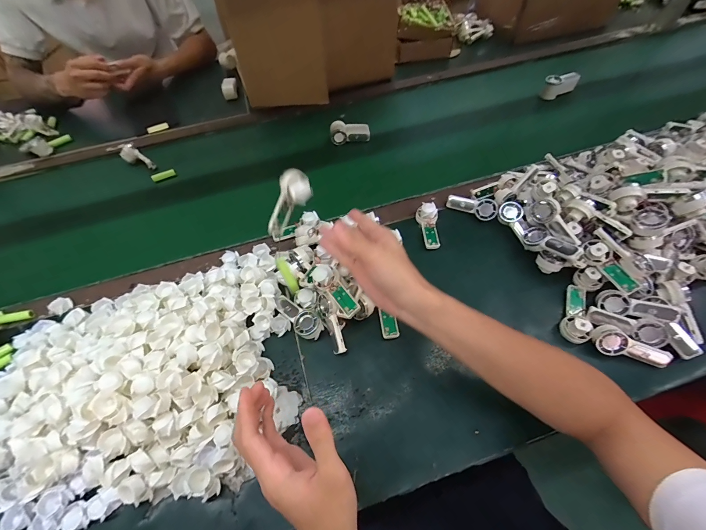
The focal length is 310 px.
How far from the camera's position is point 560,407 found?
0.324m

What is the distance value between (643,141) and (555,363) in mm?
526

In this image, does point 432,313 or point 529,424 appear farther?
point 529,424

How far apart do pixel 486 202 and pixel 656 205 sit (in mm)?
237

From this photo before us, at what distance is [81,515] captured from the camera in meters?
0.363

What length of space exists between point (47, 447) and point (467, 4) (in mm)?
1829

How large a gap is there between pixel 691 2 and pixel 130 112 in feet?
5.452

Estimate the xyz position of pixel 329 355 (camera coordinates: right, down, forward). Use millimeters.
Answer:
(-35, 136, 460)

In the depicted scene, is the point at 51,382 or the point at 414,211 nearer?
the point at 51,382

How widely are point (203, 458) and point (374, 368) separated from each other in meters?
0.250

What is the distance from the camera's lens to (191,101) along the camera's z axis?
38.24 inches

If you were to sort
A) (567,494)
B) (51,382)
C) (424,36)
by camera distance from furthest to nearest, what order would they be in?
(424,36) → (567,494) → (51,382)

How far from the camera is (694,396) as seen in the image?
66.2cm

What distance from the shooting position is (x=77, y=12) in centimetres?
83.5

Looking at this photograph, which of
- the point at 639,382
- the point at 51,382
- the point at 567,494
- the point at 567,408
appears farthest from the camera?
the point at 567,494

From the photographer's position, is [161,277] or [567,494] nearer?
[161,277]

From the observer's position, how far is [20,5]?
0.805 m

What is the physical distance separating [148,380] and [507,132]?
993 millimetres

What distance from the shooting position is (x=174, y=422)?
1.252 feet

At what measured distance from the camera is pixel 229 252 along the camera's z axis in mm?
558

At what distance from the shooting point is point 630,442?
0.294m

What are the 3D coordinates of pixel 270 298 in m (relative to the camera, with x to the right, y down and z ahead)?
(-0.130, 0.053, 0.482)

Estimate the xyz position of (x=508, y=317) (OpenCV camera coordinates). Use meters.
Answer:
(0.252, 0.086, 0.497)
